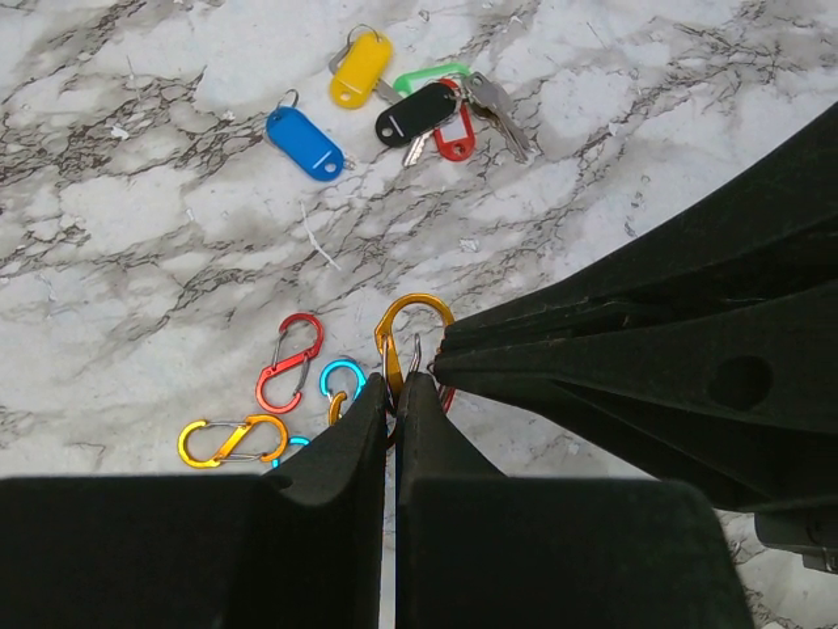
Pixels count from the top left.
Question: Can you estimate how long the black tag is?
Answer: 4.9 centimetres

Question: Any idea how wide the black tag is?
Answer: 2.2 centimetres

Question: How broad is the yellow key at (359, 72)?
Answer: 2.1 centimetres

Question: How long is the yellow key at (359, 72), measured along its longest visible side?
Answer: 4.7 centimetres

